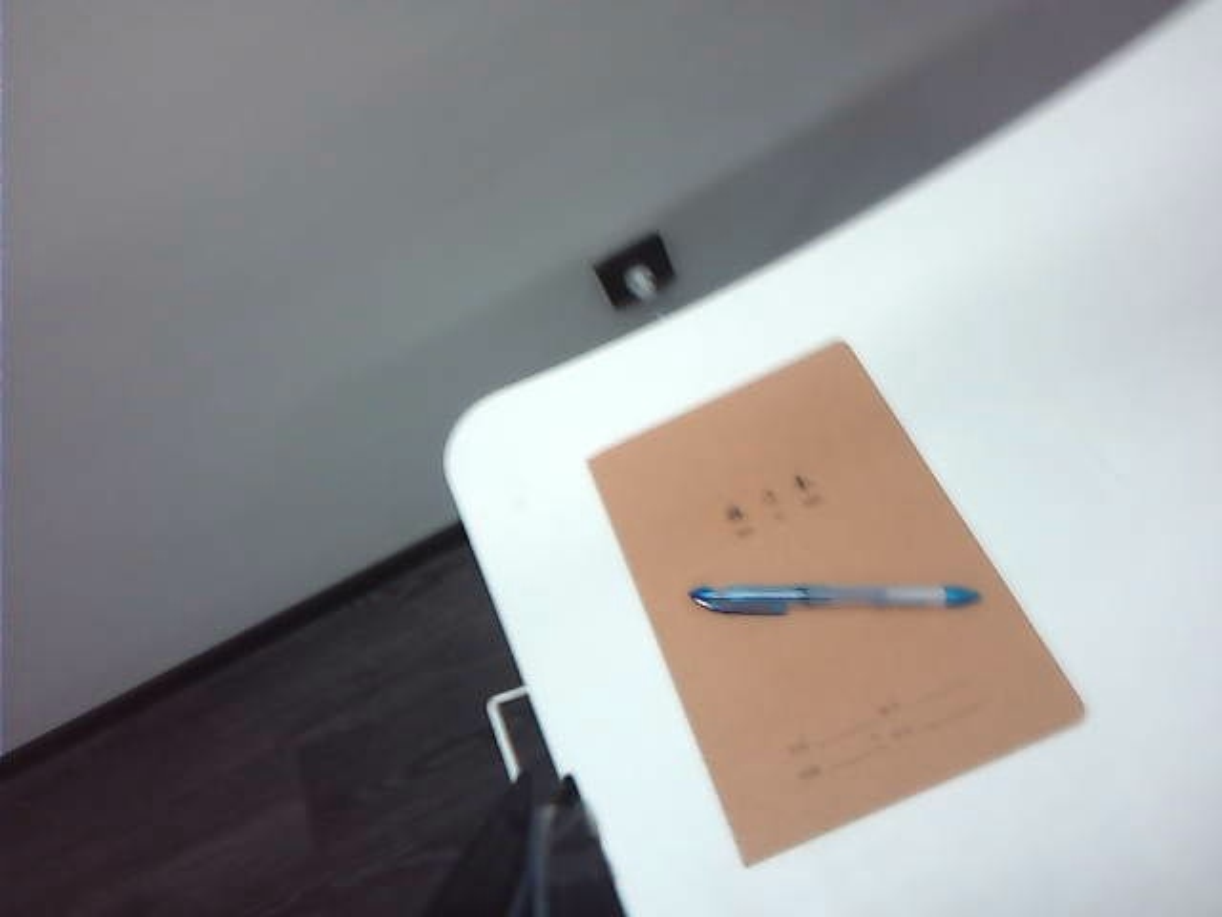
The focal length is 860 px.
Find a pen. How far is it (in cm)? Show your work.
Location: (835, 597)
Edges: (692, 599), (976, 599)
Size in the image = 976 − 692 = 284 px
True size ≈ 14.7 cm
Depth = focal length × true size / size in the image = 860 × 14.7 / 284 = 44.5 cm
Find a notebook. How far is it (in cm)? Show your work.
Location: (766, 671)
Edges: (738, 387), (918, 794)
Size in the image = √((918 − 738)² + (794 − 387)²) = 445 px
True size ≈ 24.9 cm
Depth = focal length × true size / size in the image = 860 × 24.9 / 445 = 48.1 cm
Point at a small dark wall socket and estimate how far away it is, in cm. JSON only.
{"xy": [634, 274], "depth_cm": 102.1}
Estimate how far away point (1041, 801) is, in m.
0.397
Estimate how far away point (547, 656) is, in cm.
49.7
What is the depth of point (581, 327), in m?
1.067
